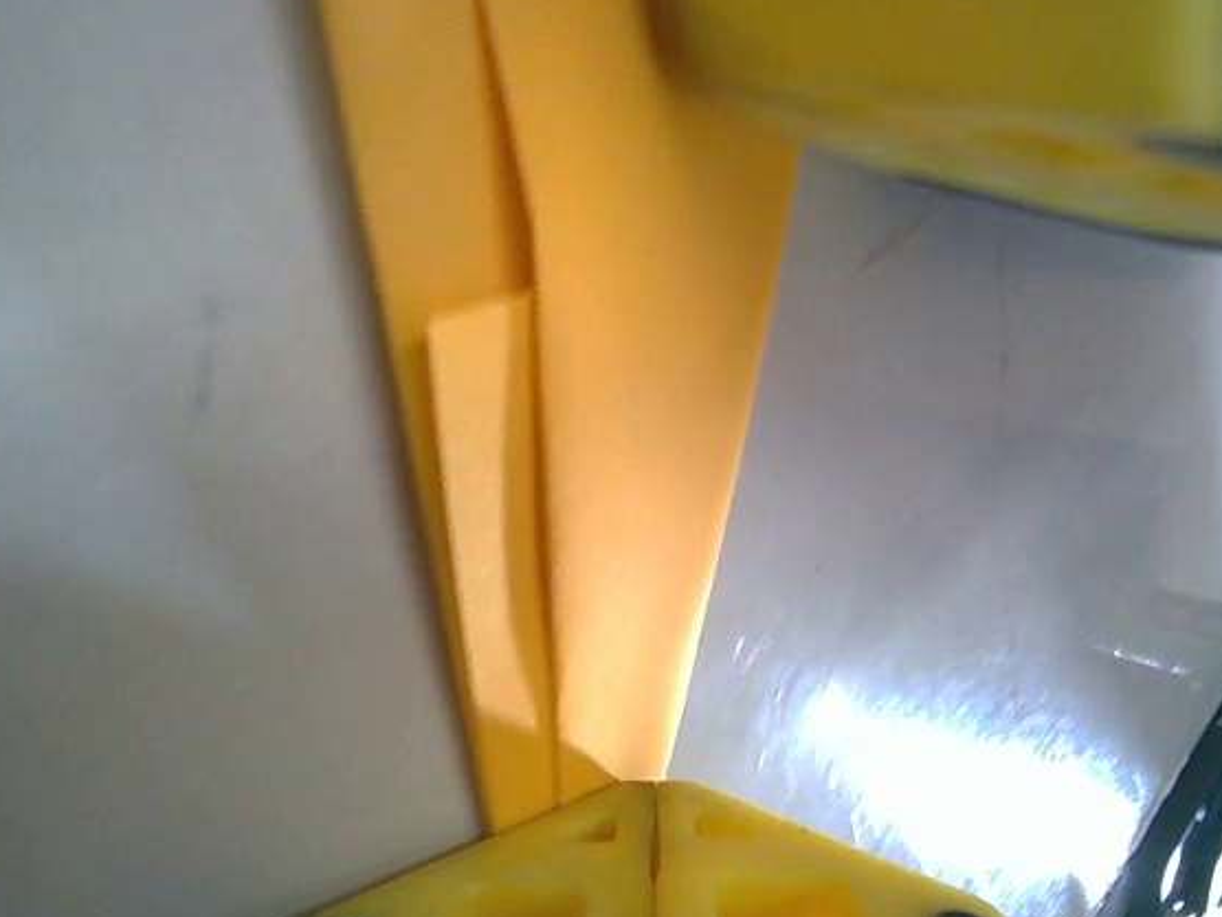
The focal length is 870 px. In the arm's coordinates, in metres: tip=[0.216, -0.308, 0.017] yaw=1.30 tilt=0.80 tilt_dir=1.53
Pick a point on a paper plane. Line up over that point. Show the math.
Paper plane: pixel (618, 421)
Where the gripper would land: (634, 816)
Offset right in the picture ≈ -0.003 m
Offset up in the picture ≈ 0.046 m
Picture right, in the arm's axes = (cos(yaw), sin(yaw)) = (cos(1.30), sin(1.30)) = (0.267, 0.964)
Picture up, in the arm's axes = (-sin(yaw), cos(yaw)) = (-0.964, 0.267)
Move = offset right × picture right + offset up × picture up = -0.003 × (0.267, 0.964) + 0.046 × (-0.964, 0.267) = (-0.045, 0.009) m
Goal = tip + move = (0.216, -0.308) + (-0.045, 0.009) = (0.171, -0.299) m
Length of the move = √((-0.045)² + 0.009²) = 0.046 m
Lined up before the move (within 0.02 m)? 0.046 ≥ 0.02, so no
